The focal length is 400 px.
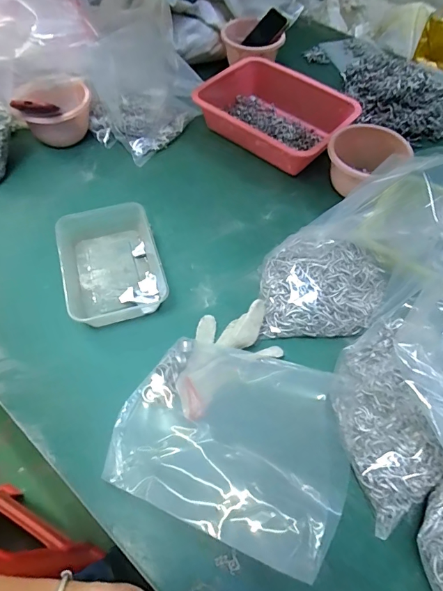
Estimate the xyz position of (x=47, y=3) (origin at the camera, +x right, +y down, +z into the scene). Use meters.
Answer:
(-0.349, -0.586, 0.804)

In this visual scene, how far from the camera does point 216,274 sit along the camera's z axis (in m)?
0.70

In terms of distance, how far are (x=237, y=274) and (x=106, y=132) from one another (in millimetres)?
439

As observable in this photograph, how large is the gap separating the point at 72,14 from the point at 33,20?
0.09m

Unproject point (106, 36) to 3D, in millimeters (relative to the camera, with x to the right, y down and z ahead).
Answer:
(-229, -518, 800)

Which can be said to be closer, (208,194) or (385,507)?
(385,507)

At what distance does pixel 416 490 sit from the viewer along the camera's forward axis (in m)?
0.47

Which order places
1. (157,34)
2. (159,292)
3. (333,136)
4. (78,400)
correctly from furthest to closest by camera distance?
(157,34) > (333,136) > (159,292) > (78,400)

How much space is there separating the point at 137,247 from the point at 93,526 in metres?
0.85

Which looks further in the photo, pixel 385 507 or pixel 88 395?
pixel 88 395

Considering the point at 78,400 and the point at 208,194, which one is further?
the point at 208,194

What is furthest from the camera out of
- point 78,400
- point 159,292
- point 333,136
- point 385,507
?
point 333,136

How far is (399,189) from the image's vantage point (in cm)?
53.4

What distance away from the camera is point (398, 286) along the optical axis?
607 mm

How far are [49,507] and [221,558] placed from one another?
0.87 meters

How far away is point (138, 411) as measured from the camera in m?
0.53

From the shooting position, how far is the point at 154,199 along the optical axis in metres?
0.78

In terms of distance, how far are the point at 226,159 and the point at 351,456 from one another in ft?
2.06

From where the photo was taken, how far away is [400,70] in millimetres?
896

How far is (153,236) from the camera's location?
0.72m

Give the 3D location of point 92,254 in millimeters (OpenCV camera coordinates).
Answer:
(-224, -72, 696)

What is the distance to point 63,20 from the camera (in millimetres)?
809

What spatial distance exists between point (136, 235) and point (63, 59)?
1.350ft
